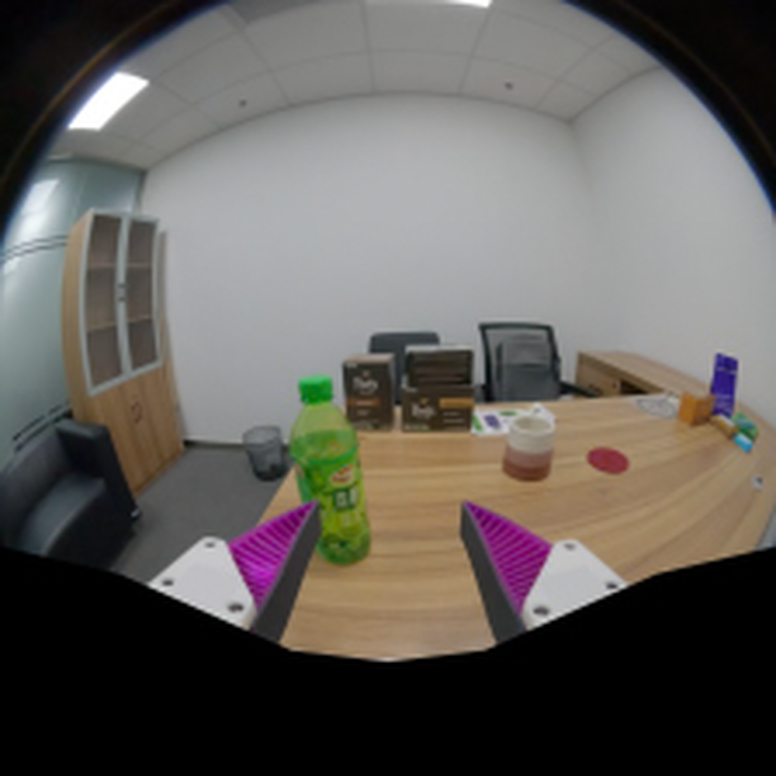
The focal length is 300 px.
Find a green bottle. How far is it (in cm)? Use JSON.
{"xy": [330, 472], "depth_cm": 24.2}
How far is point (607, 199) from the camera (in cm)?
123.1
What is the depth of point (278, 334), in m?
1.839
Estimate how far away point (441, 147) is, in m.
1.416
